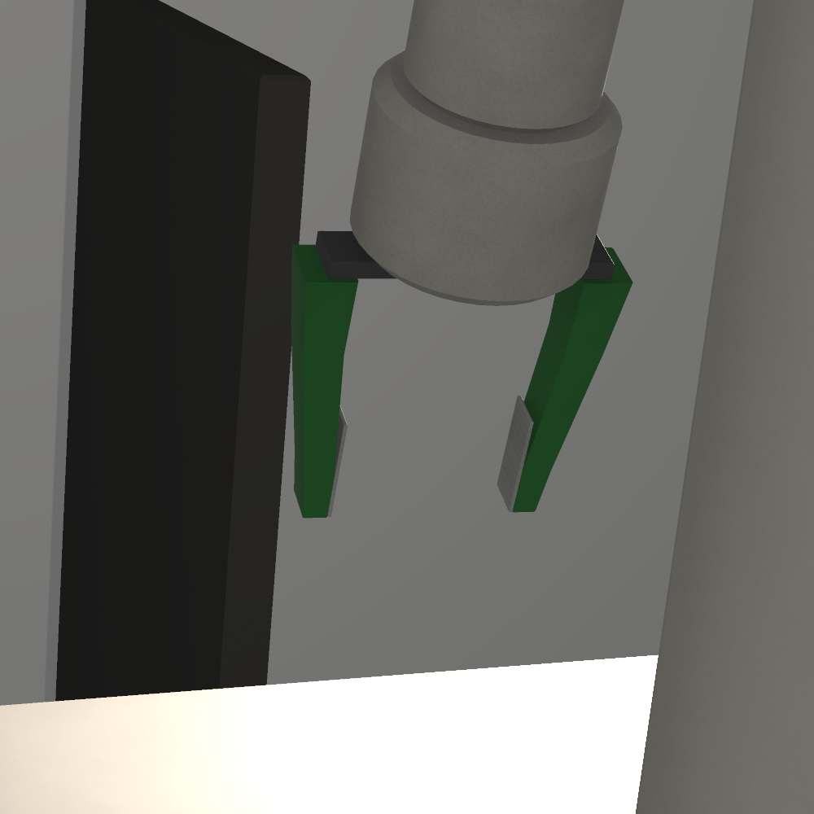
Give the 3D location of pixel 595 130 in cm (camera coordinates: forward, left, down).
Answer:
(61.0, -5.2, -7.7)

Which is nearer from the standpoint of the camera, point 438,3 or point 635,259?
point 438,3

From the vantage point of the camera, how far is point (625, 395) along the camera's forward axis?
324.7cm

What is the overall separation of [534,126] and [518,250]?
0.117ft

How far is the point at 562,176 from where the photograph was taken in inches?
23.71

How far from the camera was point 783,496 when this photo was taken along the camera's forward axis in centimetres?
27.7

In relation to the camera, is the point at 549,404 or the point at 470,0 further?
the point at 549,404

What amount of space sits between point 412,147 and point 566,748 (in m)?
0.57

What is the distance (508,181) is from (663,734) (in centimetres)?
31.2

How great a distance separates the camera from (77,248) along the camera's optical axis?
2773mm

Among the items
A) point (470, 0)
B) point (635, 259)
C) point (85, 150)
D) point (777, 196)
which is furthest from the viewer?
point (635, 259)

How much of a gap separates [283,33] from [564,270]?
2321mm

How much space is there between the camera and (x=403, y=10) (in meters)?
2.94

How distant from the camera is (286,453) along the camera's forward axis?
10.097 feet

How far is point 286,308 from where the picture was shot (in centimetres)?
214.4

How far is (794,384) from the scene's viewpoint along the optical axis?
0.27 m

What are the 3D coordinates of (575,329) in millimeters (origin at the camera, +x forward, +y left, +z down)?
(668, -51, -24)

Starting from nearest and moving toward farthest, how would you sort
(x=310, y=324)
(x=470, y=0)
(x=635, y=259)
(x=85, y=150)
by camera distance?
(x=470, y=0), (x=310, y=324), (x=85, y=150), (x=635, y=259)

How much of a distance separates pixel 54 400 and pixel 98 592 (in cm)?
33.3

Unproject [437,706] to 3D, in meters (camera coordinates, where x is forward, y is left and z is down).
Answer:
(1.146, -0.016, 0.156)

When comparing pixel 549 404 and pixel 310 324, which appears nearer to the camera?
pixel 310 324

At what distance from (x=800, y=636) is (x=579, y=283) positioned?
0.39m

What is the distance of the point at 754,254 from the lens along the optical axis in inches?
10.89
